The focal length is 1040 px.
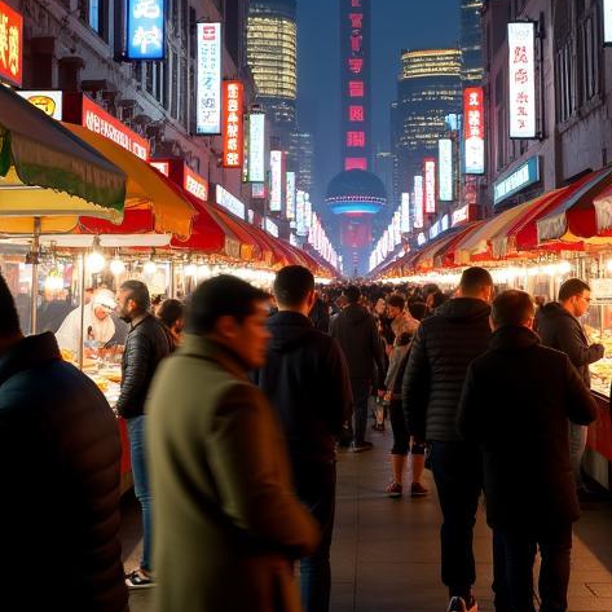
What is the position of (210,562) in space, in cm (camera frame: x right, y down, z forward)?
(-30, 80, 344)

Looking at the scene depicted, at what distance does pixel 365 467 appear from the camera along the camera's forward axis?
14.6 metres

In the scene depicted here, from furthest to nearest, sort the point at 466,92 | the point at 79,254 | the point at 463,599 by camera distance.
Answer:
the point at 466,92, the point at 79,254, the point at 463,599

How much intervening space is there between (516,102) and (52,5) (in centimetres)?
2147

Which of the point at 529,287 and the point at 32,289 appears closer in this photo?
the point at 32,289

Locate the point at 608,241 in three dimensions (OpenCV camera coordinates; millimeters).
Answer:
(4148, -881, 14024)

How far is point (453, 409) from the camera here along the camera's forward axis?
7630 mm

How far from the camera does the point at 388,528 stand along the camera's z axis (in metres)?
10.8

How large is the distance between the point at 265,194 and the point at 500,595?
7061cm

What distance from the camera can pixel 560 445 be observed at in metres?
6.63

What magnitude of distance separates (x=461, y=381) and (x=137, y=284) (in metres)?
3.18

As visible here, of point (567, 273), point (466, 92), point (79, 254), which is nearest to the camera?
point (79, 254)

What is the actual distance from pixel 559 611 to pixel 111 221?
6.46 meters

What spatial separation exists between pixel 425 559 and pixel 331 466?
136 inches

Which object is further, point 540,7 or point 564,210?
point 540,7

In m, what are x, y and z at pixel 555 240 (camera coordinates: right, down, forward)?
(2.72, -0.72, 11.17)

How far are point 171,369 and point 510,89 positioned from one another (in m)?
39.2

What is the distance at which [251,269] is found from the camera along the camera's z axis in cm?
3641

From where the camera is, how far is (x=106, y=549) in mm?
2894

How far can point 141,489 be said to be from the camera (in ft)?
28.7

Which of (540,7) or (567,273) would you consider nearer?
(567,273)

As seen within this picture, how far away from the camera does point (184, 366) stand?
353 cm

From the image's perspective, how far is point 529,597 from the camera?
7.21 meters
